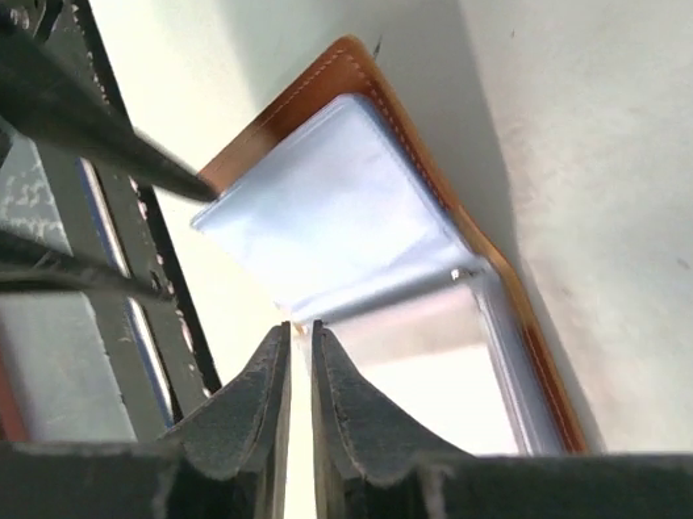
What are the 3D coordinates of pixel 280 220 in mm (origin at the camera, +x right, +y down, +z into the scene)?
(-23, -14, 197)

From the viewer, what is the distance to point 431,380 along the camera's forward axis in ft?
0.593

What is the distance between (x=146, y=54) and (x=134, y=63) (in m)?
0.013

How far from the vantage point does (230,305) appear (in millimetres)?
283

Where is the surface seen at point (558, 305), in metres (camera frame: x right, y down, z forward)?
(0.060, 0.013, 0.166)

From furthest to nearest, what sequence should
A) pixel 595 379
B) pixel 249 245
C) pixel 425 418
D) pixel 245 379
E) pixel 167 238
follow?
1. pixel 167 238
2. pixel 249 245
3. pixel 425 418
4. pixel 595 379
5. pixel 245 379

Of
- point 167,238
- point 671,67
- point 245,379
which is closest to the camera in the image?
point 245,379

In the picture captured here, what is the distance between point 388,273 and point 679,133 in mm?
88

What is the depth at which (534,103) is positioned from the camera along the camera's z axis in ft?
0.515

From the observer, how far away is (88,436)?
0.474m

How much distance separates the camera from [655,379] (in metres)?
0.152

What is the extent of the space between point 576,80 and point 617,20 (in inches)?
0.62

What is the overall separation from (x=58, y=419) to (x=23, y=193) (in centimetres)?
22.5

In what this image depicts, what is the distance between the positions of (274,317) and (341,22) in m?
0.129

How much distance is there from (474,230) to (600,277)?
0.116 ft

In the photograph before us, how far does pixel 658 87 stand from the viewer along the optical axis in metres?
0.137

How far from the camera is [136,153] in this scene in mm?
168

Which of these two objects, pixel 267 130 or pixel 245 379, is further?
pixel 267 130

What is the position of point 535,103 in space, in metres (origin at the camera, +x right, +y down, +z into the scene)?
(0.051, -0.042, 0.157)

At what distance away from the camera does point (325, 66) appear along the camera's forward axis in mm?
166

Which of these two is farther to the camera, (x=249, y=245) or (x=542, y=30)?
(x=249, y=245)

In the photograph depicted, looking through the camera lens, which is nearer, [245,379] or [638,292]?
[245,379]

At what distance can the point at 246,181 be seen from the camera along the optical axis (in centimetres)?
19.6
